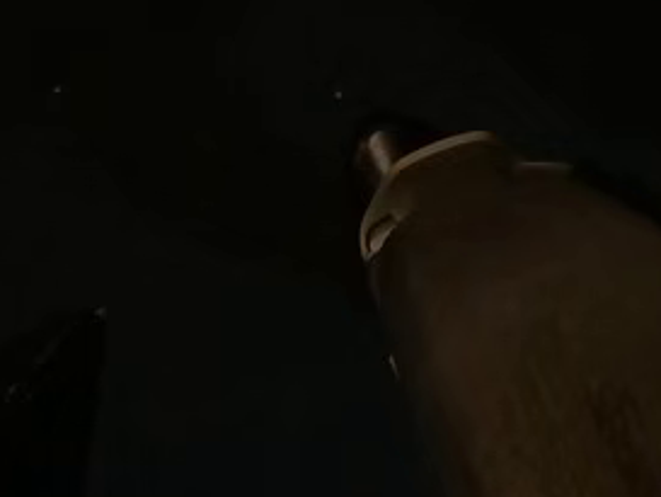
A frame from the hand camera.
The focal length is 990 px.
the spot at [371, 49] distance from viewpoint ... 59 centimeters
the spot at [144, 440] observed depth ... 60 centimeters
the spot at [337, 47] distance from viewpoint ... 59 centimeters
depth reading for the spot at [163, 173] ... 59 centimeters
